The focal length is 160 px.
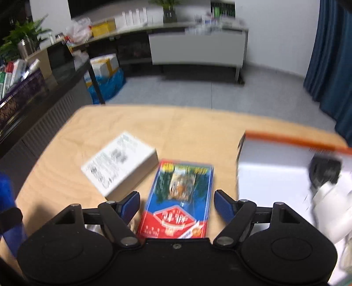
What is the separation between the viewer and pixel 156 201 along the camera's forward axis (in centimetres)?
14.7

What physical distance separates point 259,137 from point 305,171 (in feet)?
0.308

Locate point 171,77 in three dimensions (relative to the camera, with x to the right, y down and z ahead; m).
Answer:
(-0.043, -0.611, 1.209)

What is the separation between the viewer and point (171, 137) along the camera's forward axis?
0.738 ft

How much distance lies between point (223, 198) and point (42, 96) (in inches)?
16.30

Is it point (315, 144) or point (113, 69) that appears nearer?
point (315, 144)

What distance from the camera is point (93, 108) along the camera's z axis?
0.984 feet

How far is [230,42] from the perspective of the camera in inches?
31.43

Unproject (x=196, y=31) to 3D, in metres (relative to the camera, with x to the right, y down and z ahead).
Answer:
(0.123, -0.762, 0.803)

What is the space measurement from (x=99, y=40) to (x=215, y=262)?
145.0cm

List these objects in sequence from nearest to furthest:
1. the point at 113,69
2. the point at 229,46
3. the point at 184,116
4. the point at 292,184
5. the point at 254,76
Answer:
the point at 292,184
the point at 184,116
the point at 229,46
the point at 113,69
the point at 254,76

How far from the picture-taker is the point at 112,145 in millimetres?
186

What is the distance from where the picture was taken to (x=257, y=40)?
1.075 meters

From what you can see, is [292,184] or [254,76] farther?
[254,76]

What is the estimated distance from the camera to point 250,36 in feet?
3.514

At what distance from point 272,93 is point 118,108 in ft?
3.892

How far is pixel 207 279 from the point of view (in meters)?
0.038

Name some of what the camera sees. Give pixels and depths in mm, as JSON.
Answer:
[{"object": "low pale wooden table", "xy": [176, 123], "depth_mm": 245}]
